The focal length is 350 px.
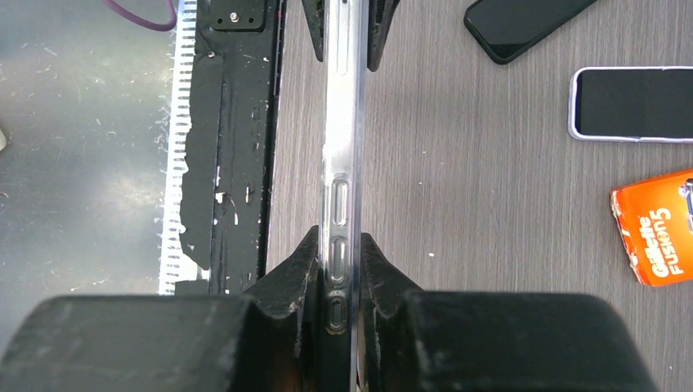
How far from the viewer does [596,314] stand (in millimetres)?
34

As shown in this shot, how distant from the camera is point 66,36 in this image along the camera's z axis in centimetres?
46.6

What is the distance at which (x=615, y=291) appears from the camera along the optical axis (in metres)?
0.365

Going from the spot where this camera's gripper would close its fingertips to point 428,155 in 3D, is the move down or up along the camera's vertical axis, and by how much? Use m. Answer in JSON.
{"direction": "up", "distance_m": 0.063}

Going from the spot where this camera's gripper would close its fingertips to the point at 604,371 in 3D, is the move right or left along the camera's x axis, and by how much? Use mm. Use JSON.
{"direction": "right", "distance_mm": 25}

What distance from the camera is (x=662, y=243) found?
340 millimetres

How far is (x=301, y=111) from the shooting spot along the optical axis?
1.376 ft

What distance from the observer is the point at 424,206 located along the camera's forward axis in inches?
15.59

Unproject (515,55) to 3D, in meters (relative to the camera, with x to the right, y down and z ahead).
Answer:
(0.180, -0.152, 0.378)

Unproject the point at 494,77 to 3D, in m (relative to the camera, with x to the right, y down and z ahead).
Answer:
(0.161, -0.132, 0.387)

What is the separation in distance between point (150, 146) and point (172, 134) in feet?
0.111

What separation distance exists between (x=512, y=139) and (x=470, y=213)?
0.093 m

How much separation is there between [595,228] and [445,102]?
0.207m

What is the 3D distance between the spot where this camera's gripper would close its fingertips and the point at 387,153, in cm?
26.6

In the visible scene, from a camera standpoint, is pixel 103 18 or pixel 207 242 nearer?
pixel 207 242

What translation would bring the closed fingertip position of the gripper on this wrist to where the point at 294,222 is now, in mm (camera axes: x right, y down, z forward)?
(-61, 13, 268)

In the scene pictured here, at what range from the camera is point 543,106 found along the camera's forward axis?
1.245ft

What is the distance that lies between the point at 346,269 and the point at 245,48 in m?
0.412

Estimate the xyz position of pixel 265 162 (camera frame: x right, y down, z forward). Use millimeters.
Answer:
(-100, -41, 426)

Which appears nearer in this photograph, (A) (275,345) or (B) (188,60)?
(A) (275,345)

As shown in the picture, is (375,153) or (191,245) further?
(191,245)

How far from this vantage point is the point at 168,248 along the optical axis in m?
0.437

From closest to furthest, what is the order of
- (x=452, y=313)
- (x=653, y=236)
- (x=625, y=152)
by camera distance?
(x=452, y=313)
(x=653, y=236)
(x=625, y=152)

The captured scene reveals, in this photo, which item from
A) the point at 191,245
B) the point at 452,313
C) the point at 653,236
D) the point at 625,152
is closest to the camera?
the point at 452,313

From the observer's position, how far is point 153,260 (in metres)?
0.440

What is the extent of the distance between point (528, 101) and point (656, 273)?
0.210 m

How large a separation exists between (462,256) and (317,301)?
1.063 feet
